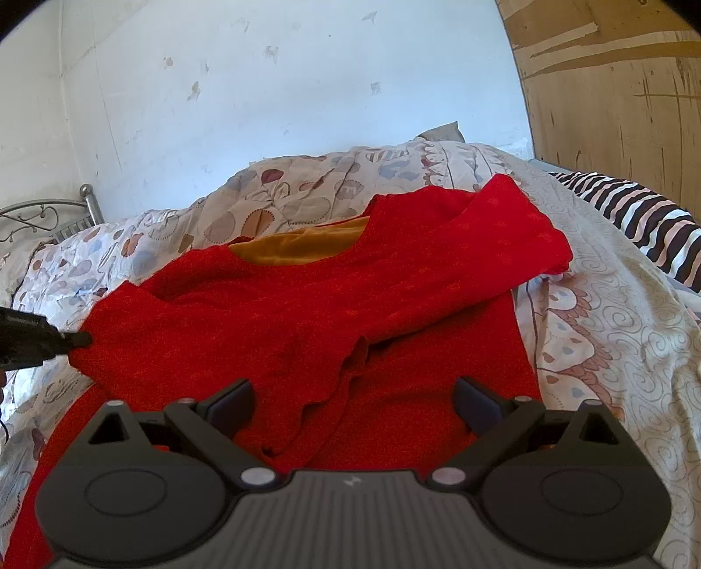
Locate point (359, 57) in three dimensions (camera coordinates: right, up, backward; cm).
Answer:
(1.9, 99.4, -103.5)

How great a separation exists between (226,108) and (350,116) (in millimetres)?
563

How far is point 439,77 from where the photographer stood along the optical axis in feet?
3.411

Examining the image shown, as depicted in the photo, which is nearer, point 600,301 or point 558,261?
point 600,301

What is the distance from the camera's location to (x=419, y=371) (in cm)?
15.4

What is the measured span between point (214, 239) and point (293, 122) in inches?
39.11

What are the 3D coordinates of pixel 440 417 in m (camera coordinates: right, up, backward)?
(0.035, -0.045, -0.122)

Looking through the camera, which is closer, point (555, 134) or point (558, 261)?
point (558, 261)

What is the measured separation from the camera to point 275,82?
3.643 feet

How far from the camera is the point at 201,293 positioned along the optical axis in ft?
0.993

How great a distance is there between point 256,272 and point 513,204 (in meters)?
0.248

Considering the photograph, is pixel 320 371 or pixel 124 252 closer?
pixel 320 371

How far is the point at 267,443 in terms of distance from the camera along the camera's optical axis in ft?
0.400

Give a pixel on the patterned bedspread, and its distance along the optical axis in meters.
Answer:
(614, 333), 0.145 meters

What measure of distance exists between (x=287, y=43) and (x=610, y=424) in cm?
151.3

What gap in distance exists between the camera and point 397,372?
0.156 metres

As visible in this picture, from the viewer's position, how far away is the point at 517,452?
0.220 feet

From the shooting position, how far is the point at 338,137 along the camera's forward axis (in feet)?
3.995
